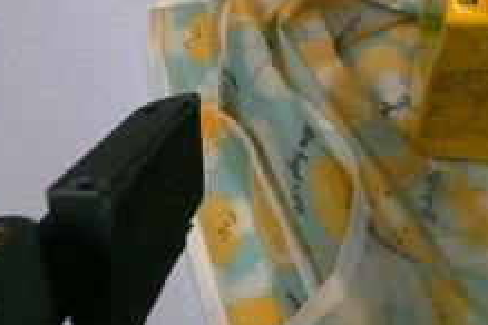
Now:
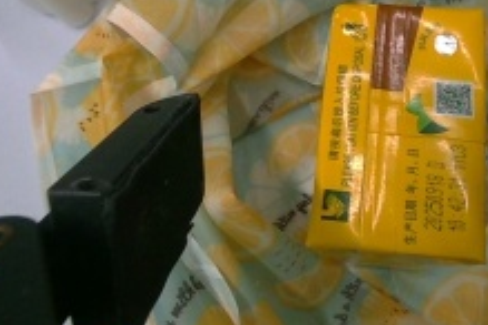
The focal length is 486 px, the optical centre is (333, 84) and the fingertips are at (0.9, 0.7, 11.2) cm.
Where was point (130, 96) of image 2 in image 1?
out of view
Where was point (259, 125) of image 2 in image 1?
[343, 45]
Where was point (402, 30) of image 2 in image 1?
out of view
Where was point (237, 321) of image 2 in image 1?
[352, 166]
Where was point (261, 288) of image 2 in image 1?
[364, 151]
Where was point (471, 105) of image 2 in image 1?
out of view
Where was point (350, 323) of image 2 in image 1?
[436, 202]
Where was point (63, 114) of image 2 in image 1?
[172, 32]
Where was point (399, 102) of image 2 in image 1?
out of view
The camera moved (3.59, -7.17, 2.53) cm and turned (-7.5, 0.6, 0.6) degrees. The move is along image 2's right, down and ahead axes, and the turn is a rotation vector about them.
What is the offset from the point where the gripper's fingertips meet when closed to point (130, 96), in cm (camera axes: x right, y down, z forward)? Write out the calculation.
Match in image 1: out of view, so can't triangulate
Depth by eye: about 18.5 cm
Right of the camera = (x - centre x) * depth / focal length = (130 - 333) * 18.5 / 486 = -7.7 cm
Down from the camera = (y - centre y) * depth / focal length = (96 - 84) * 18.5 / 486 = 0.5 cm
Offset = (right, down, depth) - fingertips = (-7.7, 0.5, 18.5) - (0.9, 0.7, 11.2) = (-8.6, -0.2, 7.3) cm
Between the fingers? no
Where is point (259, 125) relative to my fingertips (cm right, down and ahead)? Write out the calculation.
Match in image 1: (343, 45)
Lens distortion: small
With the camera's turn undone = (343, 45) rotated by (7.5, -0.6, -0.6) degrees = (337, -20)
Shift in y = -20 - 125 = -145 px
Pixels from centre = -20 - 84 = -104 px
Depth = (focal length * move down - pixels from centre * move ahead) / shift = (486 * (-7.17) - (-104) * 2.53) / (-145) = (-3484.62 - (-263.12)) / (-145) = -3221.5 / (-145) = 22.2 cm
Right of the camera = (x - centre x) * depth / focal length = (259 - 333) * 22.2 / 486 = -3.4 cm
Down from the camera = (y - centre y) * depth / focal length = (125 - 84) * 22.2 / 486 = 1.9 cm
Offset = (right, down, depth) - fingertips = (-3.4, 1.9, 22.2) - (0.9, 0.7, 11.2) = (-4.3, 1.2, 11.0) cm
Between the fingers? no
